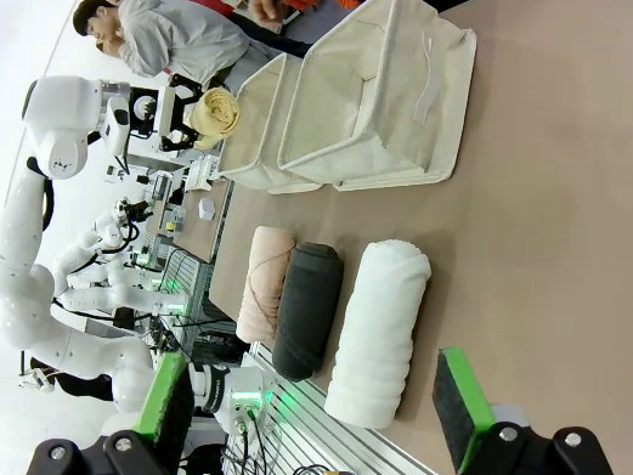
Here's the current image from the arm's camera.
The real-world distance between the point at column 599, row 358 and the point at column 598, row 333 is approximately 2.2 cm.
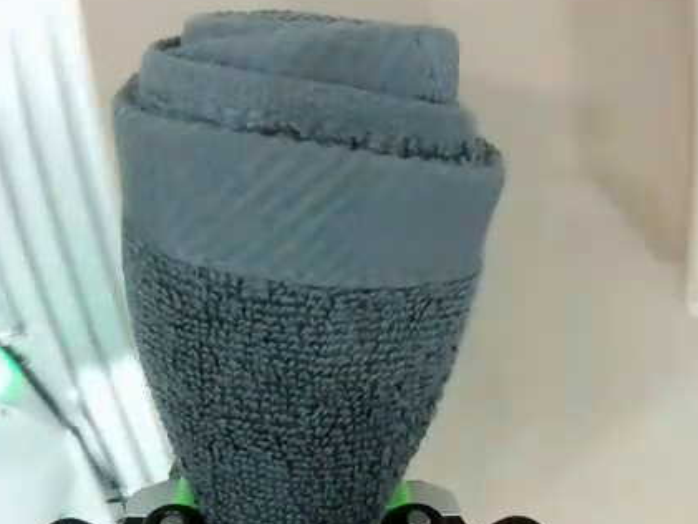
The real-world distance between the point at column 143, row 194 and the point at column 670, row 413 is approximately 41.3 cm.
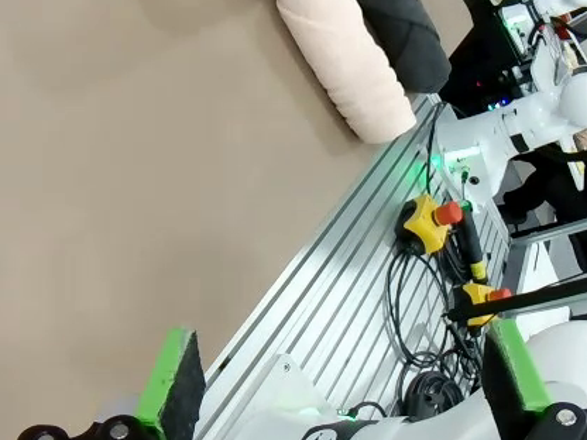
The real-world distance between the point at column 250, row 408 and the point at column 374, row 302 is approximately 29.6 cm.
